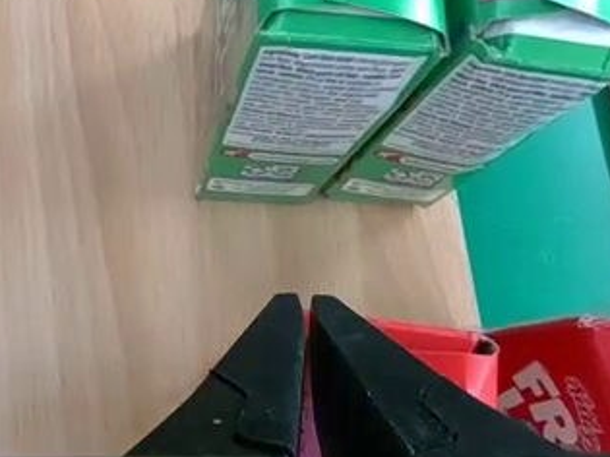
Question: I want to know how far pixel <287, 24> is from the camera.
Answer: Roughly 125 millimetres

Question: What's the depth to pixel <465, 72>?
Answer: Roughly 147 millimetres

Question: Camera distance of pixel <411, 368>?
Answer: Roughly 79 millimetres

Question: Report the depth value at pixel <306, 287>.
Answer: Roughly 238 millimetres

Question: Need to know the nearer one: pixel <266, 97> or pixel <366, 293>.
Answer: Pixel <266, 97>

Question: Estimate the distance between the camera and pixel <457, 264>.
Answer: Roughly 257 millimetres

